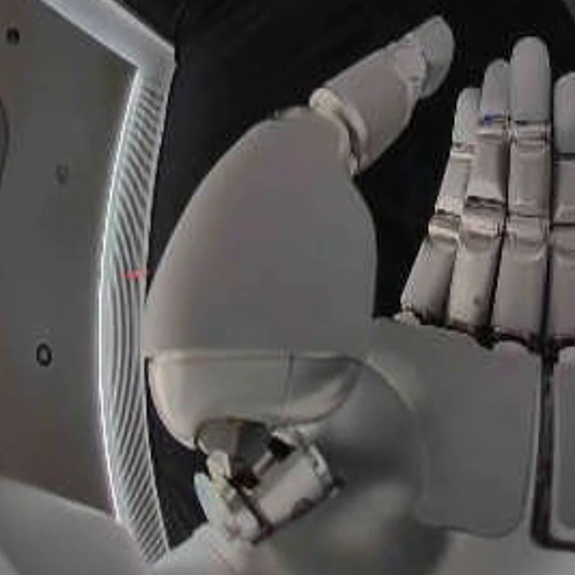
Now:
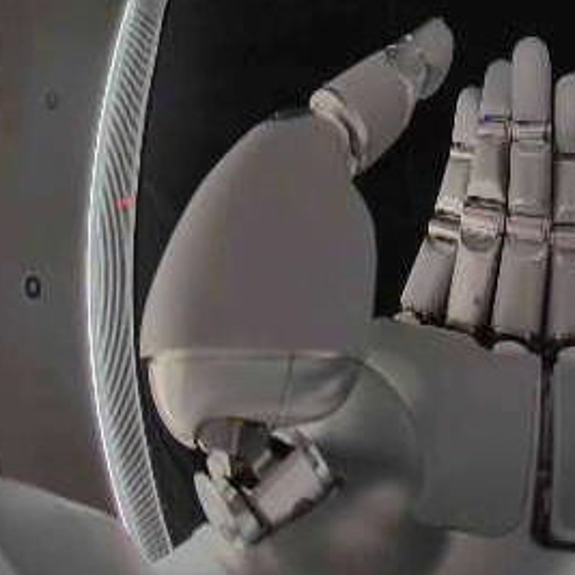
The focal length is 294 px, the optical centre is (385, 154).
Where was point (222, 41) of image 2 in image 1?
[227, 115]
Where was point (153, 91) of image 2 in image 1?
[161, 163]
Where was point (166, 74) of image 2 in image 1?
[174, 148]
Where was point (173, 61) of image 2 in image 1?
[180, 136]
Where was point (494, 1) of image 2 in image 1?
[481, 48]
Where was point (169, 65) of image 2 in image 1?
[176, 140]
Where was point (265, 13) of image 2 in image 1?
[267, 86]
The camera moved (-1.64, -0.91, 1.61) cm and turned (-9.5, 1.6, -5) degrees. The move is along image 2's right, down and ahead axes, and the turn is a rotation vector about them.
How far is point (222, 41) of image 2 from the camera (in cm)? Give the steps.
In image 1: (227, 115)
Lens distortion: too large to triangulate
Estimated depth ~ 102.1 cm
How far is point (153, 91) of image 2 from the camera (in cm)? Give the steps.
In image 1: (161, 163)
Lens distortion: too large to triangulate
Estimated depth ~ 121.5 cm
